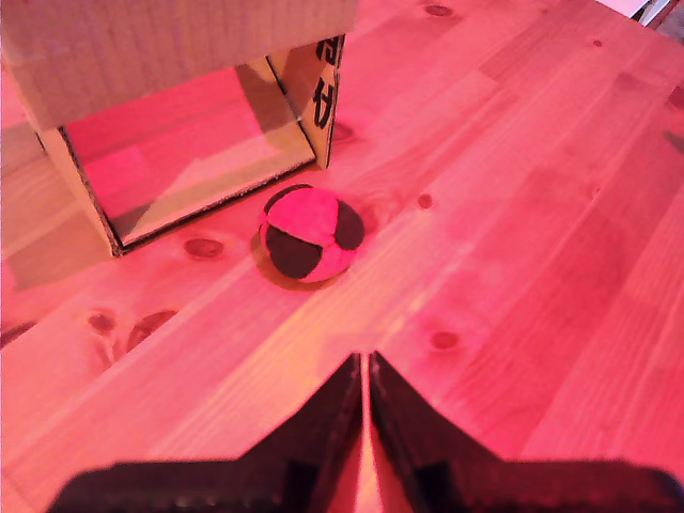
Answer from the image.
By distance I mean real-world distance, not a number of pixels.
Going straight from the spot at pixel (41, 235) to the spot at pixel (488, 30) covers 40.2 cm.
Measured point to point, the spot at pixel (394, 470) and the spot at pixel (484, 111) are 35.7 cm apart.
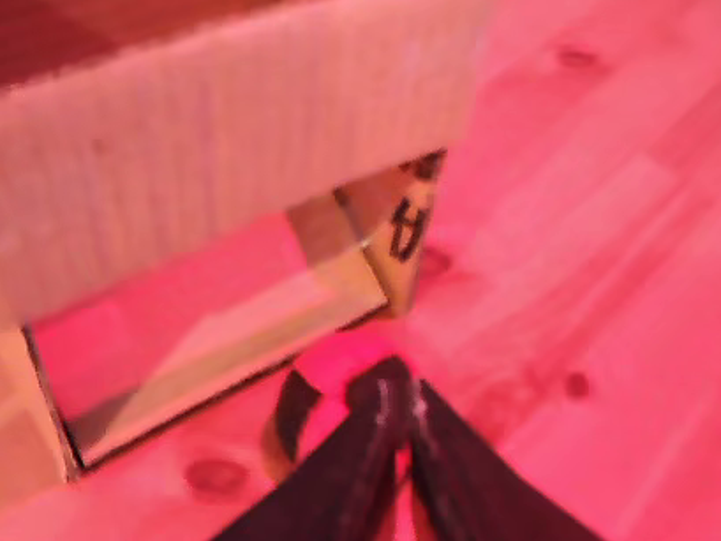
Going straight from the spot at pixel (378, 302) to the spot at pixel (628, 266) covers 12.6 cm.
Measured point to point, the spot at pixel (175, 370) and the spot at pixel (89, 74) are 16.1 cm apart.
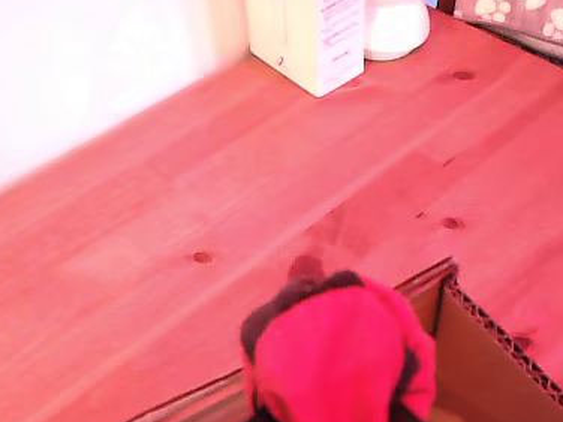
Going straight from the spot at pixel (184, 101) to the spot at pixel (74, 29) covers 11.7 cm.
Measured point to point, the spot at pixel (394, 198) and the spot at pixel (238, 105) are 16.2 cm apart.
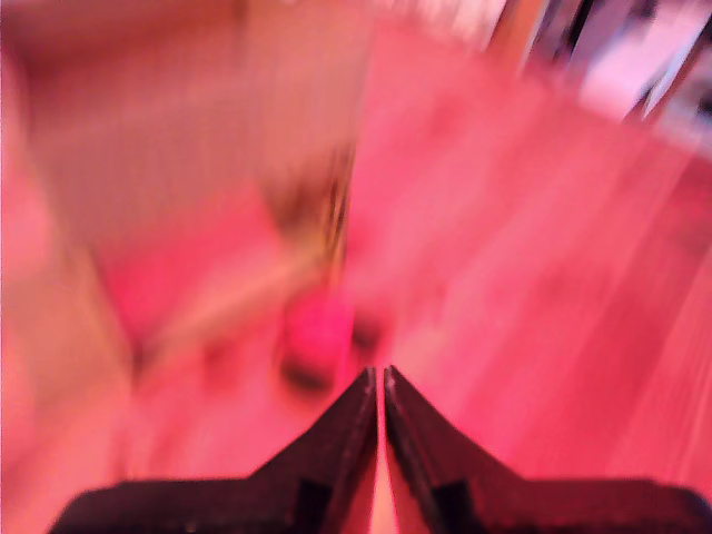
Going straight from the spot at pixel (612, 139) to the spot at pixel (385, 249) covers 26.4 cm.
Measured point to point, the spot at pixel (63, 198) and the spot at pixel (335, 336) are 14.5 cm apart.
